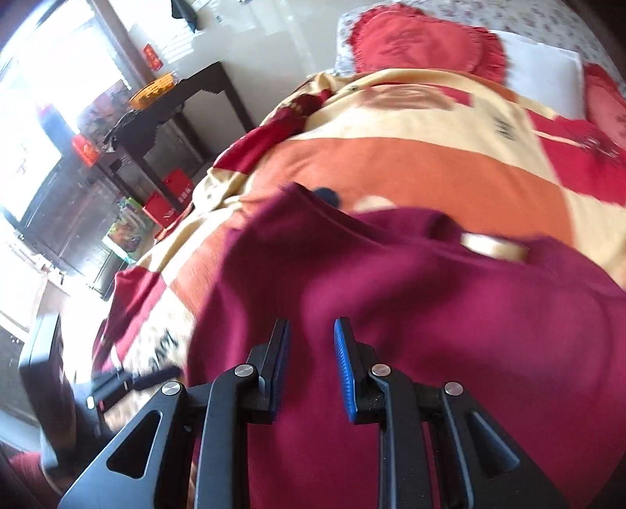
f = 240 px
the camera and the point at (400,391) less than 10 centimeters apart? Yes
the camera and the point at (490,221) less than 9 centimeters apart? No
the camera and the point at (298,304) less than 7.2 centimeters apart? No
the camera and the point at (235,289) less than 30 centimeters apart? Yes
